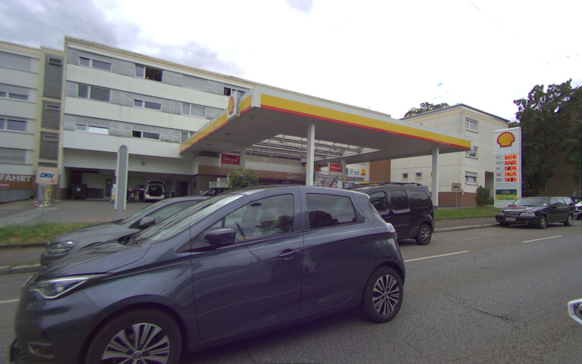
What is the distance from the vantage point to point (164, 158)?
29647mm

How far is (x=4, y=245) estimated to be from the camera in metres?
7.33

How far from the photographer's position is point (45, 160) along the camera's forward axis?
1048 inches

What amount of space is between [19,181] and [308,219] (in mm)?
32847

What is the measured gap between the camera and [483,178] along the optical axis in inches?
1415

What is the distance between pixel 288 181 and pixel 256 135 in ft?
42.8

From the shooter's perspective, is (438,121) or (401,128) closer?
(401,128)

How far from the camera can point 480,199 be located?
2115 cm

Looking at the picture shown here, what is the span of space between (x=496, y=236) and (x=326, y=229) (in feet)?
31.9

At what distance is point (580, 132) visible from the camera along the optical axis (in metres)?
36.1

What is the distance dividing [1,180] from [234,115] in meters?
25.3

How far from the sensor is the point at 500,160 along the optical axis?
22875mm

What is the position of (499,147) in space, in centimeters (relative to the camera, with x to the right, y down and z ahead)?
(1586, -273, 2292)

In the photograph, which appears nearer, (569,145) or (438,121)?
(438,121)

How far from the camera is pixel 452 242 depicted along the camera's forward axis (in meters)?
9.20

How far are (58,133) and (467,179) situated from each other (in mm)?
38130

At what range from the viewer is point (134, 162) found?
28314 millimetres

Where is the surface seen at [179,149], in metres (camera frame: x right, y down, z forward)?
(-10.94, -3.26, 28.82)

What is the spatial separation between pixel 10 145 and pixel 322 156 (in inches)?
1100

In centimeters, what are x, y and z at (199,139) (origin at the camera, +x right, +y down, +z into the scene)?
(-689, -318, 2198)

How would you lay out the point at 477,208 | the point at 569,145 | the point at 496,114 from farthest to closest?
the point at 569,145 > the point at 496,114 > the point at 477,208

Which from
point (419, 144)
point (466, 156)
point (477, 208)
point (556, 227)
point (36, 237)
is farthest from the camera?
point (466, 156)

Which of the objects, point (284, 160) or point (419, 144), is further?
point (284, 160)
